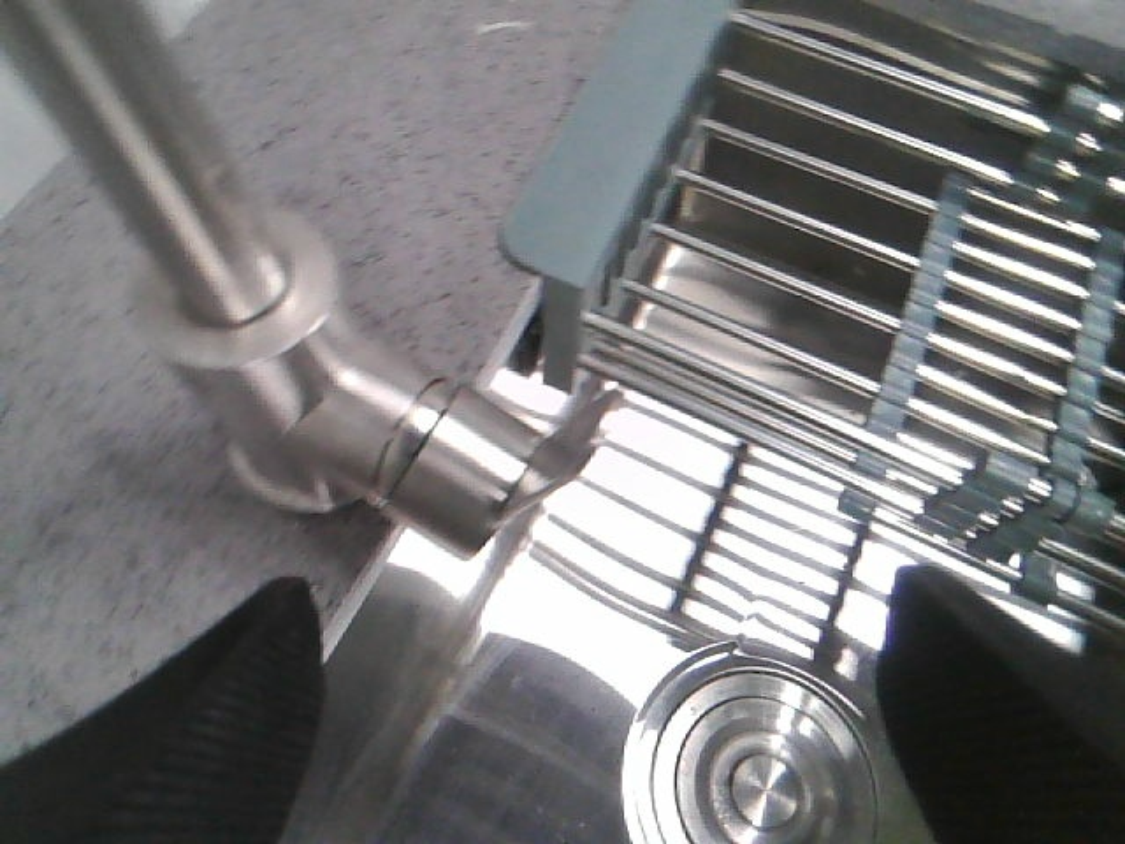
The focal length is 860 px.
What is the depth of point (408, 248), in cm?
30.6
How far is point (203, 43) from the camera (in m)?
0.340
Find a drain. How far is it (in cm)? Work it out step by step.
Position in the image: (744, 751)
Opposite edges: (628, 744), (863, 744)
Apparent size = 863 - 628 = 235 px
Actual size: about 11.6 cm
Distance = focal length * actual size / apparent size = 860 * 11.6 / 235 = 42.5 cm
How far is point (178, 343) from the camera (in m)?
0.200
